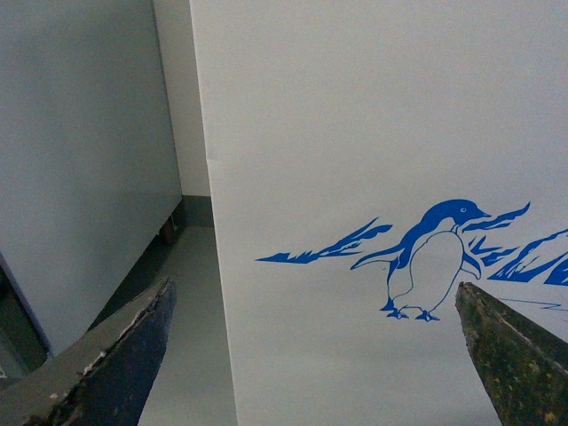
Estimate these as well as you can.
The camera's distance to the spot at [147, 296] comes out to 8.6 centimetres.
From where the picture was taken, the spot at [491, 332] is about 8.5 centimetres away.
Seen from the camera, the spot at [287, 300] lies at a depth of 34.2 centimetres.
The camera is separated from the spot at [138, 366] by 8.0 centimetres.
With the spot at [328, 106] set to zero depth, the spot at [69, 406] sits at -18.2 centimetres.
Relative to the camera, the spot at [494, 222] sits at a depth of 27.3 centimetres.
